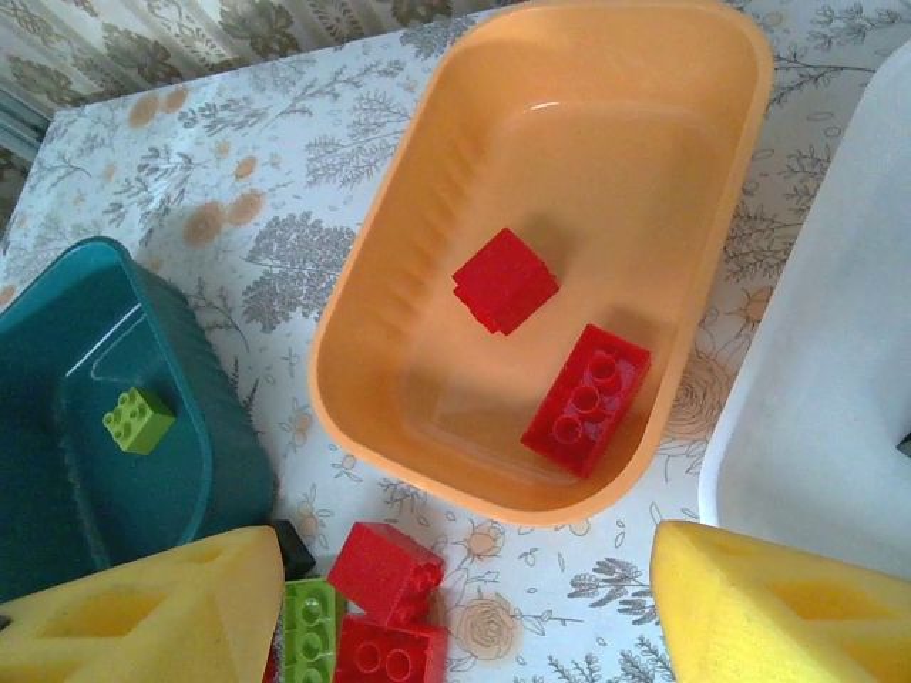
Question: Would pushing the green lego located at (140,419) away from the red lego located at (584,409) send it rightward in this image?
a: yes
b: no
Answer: b: no

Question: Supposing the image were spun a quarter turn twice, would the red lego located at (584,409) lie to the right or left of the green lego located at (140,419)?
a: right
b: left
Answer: b: left

